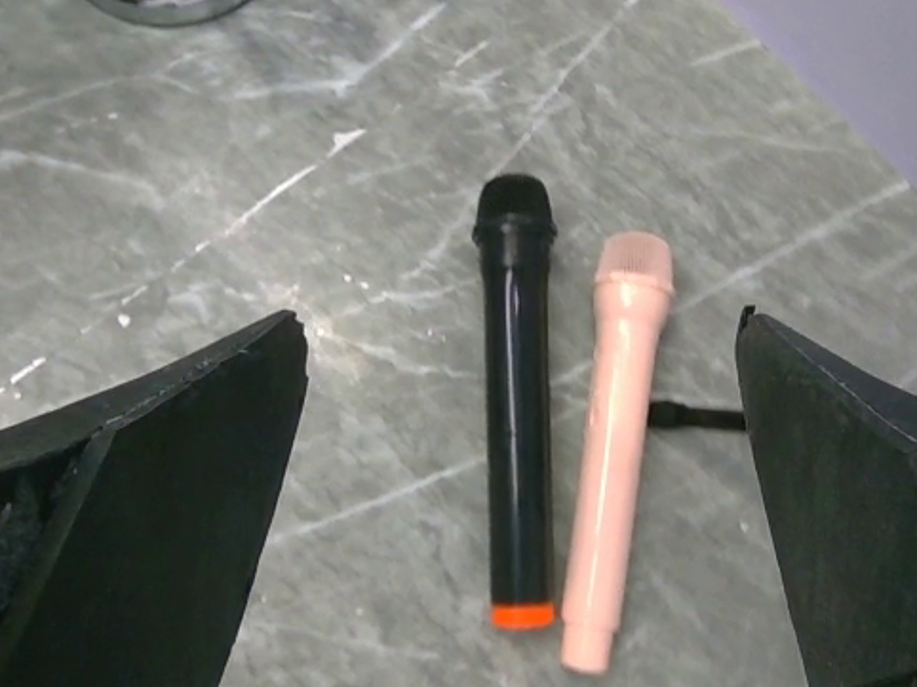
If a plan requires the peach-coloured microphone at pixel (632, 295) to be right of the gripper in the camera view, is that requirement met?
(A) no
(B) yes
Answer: (B) yes
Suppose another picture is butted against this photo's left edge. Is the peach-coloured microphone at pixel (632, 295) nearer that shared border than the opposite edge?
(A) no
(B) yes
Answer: (A) no
